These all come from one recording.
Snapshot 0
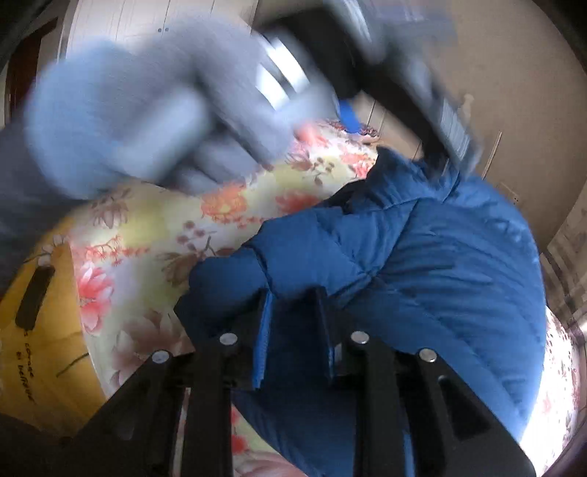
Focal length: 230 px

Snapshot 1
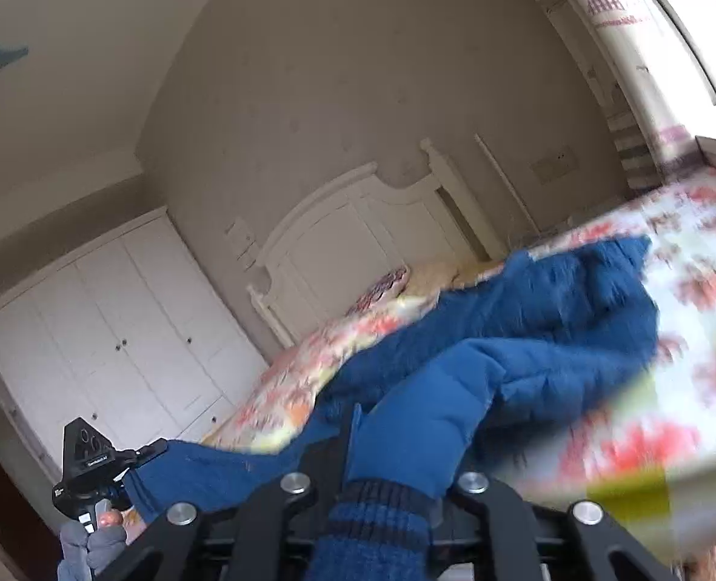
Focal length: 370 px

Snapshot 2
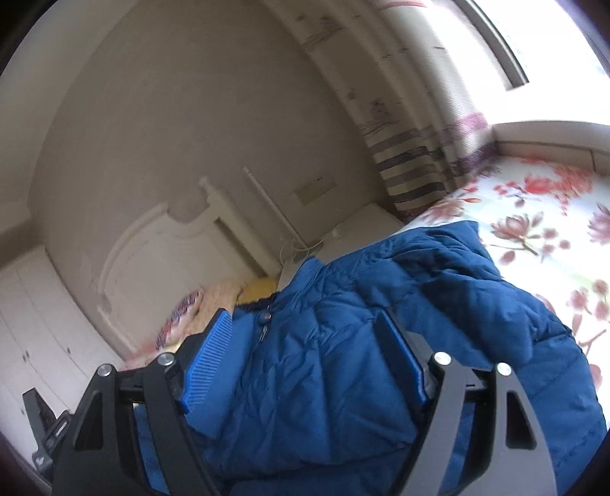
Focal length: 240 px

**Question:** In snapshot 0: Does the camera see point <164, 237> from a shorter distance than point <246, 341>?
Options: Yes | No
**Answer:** No

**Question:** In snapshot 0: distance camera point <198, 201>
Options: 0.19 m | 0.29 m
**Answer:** 0.29 m

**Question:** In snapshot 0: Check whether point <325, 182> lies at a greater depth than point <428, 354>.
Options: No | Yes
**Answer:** Yes

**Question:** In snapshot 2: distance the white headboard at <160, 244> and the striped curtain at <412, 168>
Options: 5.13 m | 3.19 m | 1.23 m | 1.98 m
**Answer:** 1.23 m

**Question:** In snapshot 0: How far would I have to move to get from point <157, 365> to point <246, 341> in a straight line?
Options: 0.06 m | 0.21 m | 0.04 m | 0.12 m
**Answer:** 0.04 m

